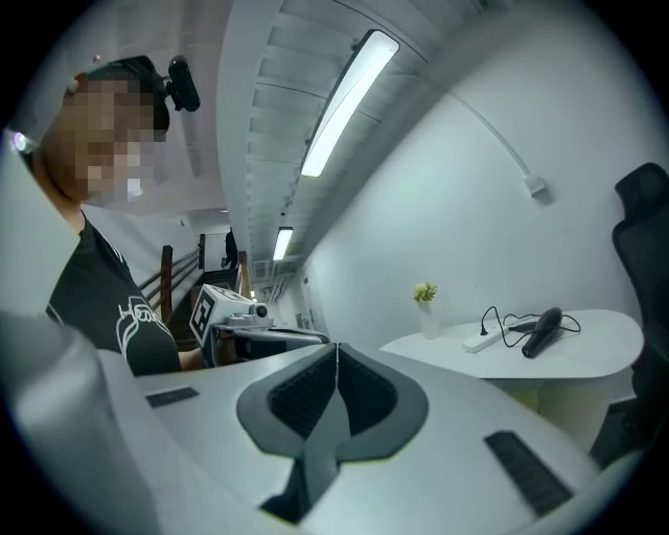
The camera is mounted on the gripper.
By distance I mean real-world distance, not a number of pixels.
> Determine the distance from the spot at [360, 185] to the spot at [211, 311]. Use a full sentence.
The spot at [360, 185] and the spot at [211, 311] sit about 1.80 meters from each other.
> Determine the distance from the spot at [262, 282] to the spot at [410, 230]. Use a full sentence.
The spot at [262, 282] and the spot at [410, 230] sit about 4.19 meters from each other.
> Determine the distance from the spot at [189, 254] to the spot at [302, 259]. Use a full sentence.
The spot at [189, 254] and the spot at [302, 259] sit about 3.14 meters from each other.
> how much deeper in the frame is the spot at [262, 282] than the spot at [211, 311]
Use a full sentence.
The spot at [262, 282] is more remote from the camera than the spot at [211, 311] by 4.14 meters.
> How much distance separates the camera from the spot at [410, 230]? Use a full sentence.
The z-distance from the camera to the spot at [410, 230] is 1.17 meters.
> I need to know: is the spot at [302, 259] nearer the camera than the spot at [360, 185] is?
no
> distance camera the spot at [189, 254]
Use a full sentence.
From where the picture was taken, the spot at [189, 254] is about 3.32 meters away.
